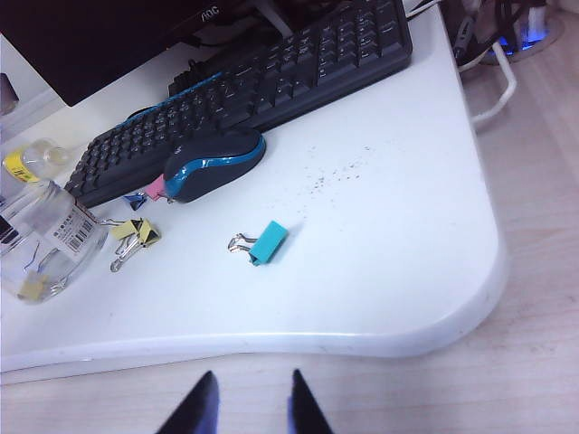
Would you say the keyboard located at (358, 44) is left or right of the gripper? Right
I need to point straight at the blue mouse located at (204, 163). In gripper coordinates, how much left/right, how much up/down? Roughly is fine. Left 7 centimetres and down 6 centimetres
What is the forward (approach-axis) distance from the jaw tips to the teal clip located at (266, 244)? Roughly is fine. About 14 centimetres
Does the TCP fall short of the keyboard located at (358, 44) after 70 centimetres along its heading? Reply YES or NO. NO
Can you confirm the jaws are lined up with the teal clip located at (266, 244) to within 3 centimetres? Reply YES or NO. NO
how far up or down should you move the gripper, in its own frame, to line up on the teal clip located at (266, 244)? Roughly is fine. Down 6 centimetres
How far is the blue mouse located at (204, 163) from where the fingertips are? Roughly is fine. About 26 centimetres
